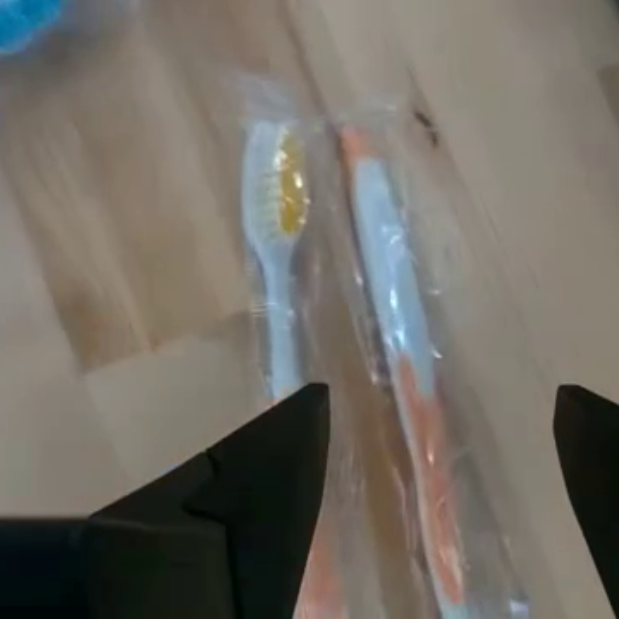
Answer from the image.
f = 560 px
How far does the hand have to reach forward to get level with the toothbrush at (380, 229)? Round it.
approximately 4 centimeters
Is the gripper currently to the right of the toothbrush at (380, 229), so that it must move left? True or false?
true
